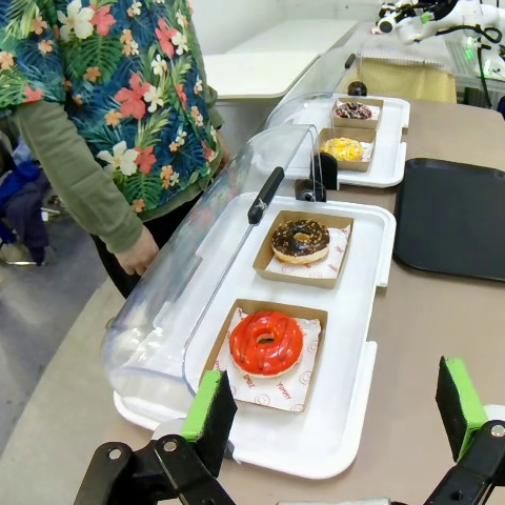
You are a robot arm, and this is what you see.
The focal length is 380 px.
Does the right side of the frame lie nearer to the shallow brown holder near (331, 221) than the left side does?
yes
If the centre marker had to be moved to sit on the shallow brown holder near (331, 221), should the marker go right or left?
right
